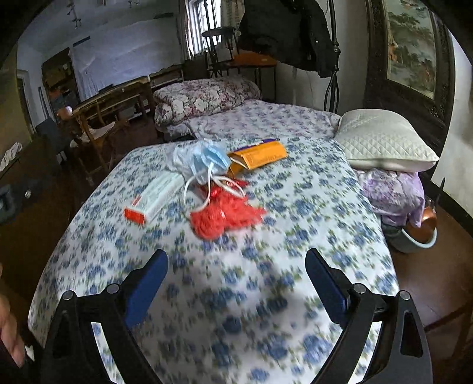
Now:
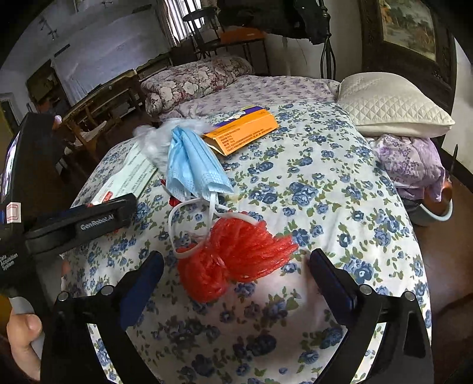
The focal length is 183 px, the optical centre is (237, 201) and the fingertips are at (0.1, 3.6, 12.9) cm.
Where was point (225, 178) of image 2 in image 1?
[247, 191]
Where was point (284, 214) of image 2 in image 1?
[291, 220]
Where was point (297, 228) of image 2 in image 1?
[300, 229]
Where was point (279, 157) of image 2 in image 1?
[287, 180]
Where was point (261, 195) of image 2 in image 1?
[275, 206]
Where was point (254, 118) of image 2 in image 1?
[269, 146]
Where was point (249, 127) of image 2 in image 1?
[265, 153]
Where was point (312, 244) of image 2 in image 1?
[310, 241]
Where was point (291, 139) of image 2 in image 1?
[297, 167]
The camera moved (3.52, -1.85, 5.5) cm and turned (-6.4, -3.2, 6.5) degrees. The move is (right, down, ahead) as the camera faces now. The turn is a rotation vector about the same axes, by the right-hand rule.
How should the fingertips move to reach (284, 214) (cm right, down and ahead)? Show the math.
In image 1: (291, 220)
Lens distortion: small
Corrected for the turn = (291, 220) rotated by (6.4, 3.2, -6.5) degrees = (303, 193)
Disparity in y = 193 - 214 = -21 px
Pixels from centre = 193 - 201 = -8 px
Depth = (focal length × move down - pixels from centre × move ahead) / disparity = (183 × (-1.85) - (-8) × 5.5) / (-21) = (-338.55 - (-44)) / (-21) = -294.55 / (-21) = 14.0 cm
Right of the camera = (x - centre x) × depth / focal length = (284 - 237) × 14.0 / 183 = 3.6 cm
Down from the camera = (y - centre y) × depth / focal length = (214 - 201) × 14.0 / 183 = 1.0 cm
Offset = (right, down, depth) - fingertips = (3.6, 1.0, 14.0) - (0.1, 3.6, 12.9) = (3.5, -2.6, 1.1) cm
Between the fingers? no
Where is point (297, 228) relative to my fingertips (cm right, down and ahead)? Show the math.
In image 1: (300, 229)
Lens distortion: small
Corrected for the turn = (300, 229) rotated by (6.4, 3.2, -6.5) degrees = (313, 201)
Disparity in y = 201 - 228 = -27 px
Pixels from centre = 201 - 201 = 0 px
Depth = (focal length × move down - pixels from centre × move ahead) / disparity = (183 × (-1.85) - 0 × 5.5) / (-27) = (-338.55 - 0) / (-27) = -338.55 / (-27) = 12.5 cm
Right of the camera ≈ 4.4 cm
Down from the camera ≈ 1.9 cm
Offset = (right, down, depth) - fingertips = (4.4, 1.9, 12.5) - (0.1, 3.6, 12.9) = (4.3, -1.7, -0.4) cm
Between the fingers? maybe
